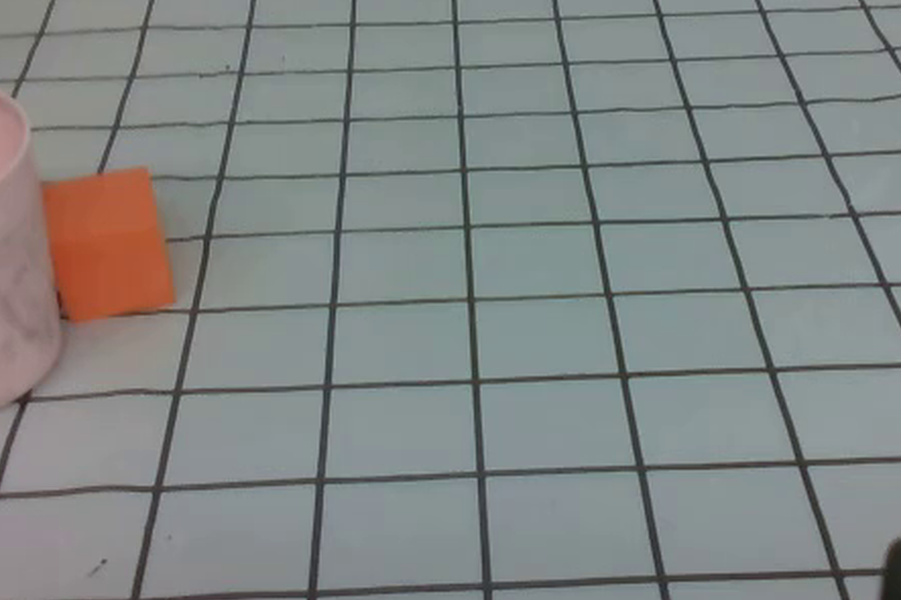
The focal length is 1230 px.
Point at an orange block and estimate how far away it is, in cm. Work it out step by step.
Location: (104, 220)
Edge pixels: (94, 174), (120, 312)
Size in pixels = √((120 − 94)² + (312 − 174)²) = 140 px
True size ≈ 4.8 cm
Distance from the camera = focal length × true size ÷ size in pixels = 1230 × 4.8 ÷ 140 = 42.2 cm
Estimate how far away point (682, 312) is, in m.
0.43
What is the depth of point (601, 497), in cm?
36.7
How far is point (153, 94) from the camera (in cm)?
53.5
